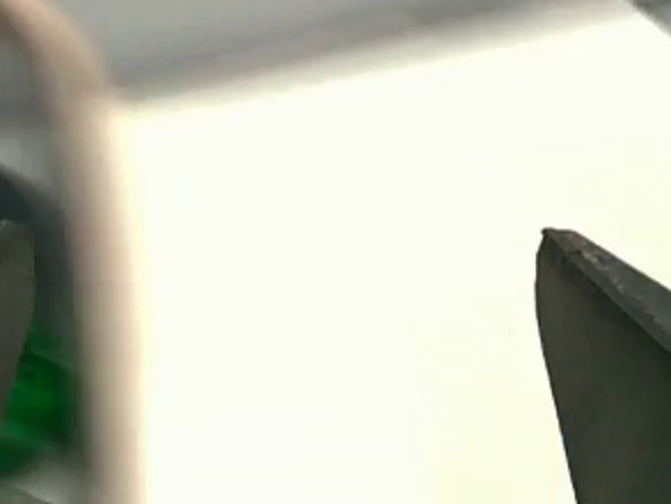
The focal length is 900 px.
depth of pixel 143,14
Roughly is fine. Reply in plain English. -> It's 557 millimeters away.
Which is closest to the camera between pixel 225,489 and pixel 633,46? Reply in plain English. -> Closer: pixel 225,489
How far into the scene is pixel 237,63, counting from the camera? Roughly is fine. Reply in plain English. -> Pixel 237,63 sits about 647 millimeters away.
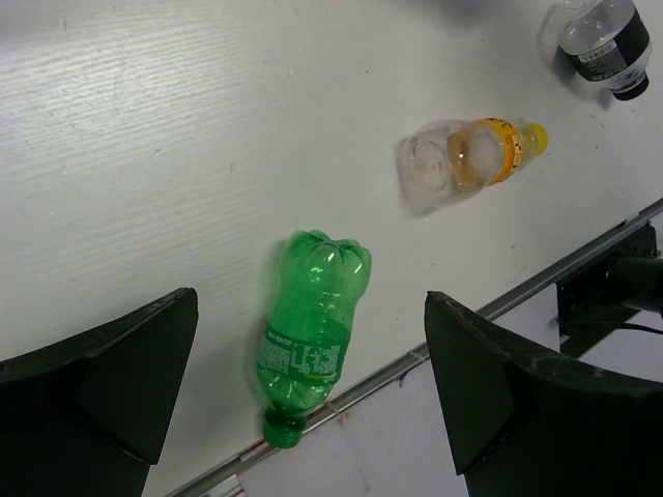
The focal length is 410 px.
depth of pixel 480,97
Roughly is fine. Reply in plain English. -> It's 377 millimeters away.
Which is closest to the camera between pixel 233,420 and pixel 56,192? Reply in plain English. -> Closer: pixel 56,192
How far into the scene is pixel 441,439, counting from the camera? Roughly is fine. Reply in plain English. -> Pixel 441,439 sits about 404 millimeters away.
